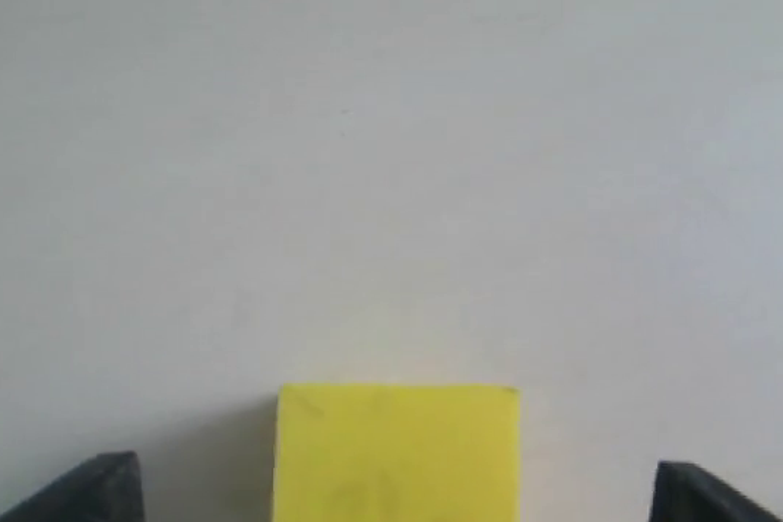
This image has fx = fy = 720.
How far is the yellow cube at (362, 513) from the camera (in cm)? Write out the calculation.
Actual size ≈ 5.8 cm
Edge pixels: (273, 512), (517, 515)
Size in pixels = √((517 − 273)² + (515 − 512)²) = 244 px
Distance = focal length × actual size ÷ size in pixels = 720 × 5.8 ÷ 244 = 17.1 cm
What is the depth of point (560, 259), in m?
0.246
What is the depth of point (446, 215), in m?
0.244
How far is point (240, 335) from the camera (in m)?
0.233
